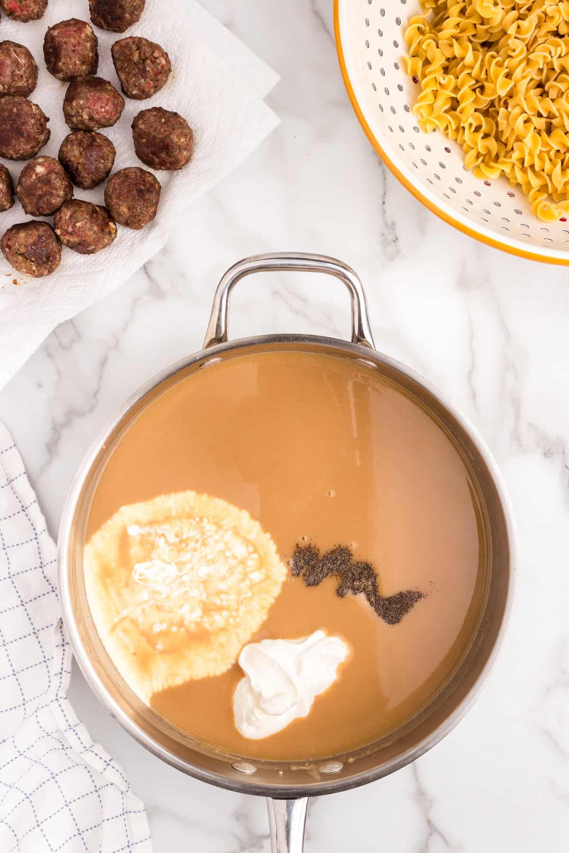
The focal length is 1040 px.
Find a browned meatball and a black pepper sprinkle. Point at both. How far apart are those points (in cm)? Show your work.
Browned meatball: pixel (133, 197), depth ≈ 69.1 cm
Black pepper sprinkle: pixel (352, 579), depth ≈ 67.2 cm
Offset in the image plane ≈ 28.9 cm
Depth offset = 69.1 − 67.2 = 1.9 cm
Distance = √(offset in the image plane² + depth offset²) = √(28.9² + 1.9²) = 29.0 cm
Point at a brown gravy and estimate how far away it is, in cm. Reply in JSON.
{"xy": [324, 497], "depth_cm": 67.6}
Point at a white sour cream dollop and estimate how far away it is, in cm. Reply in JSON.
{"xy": [283, 681], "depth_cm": 66.5}
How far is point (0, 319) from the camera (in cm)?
71.9
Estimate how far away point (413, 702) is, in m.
0.69
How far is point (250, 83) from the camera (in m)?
0.71
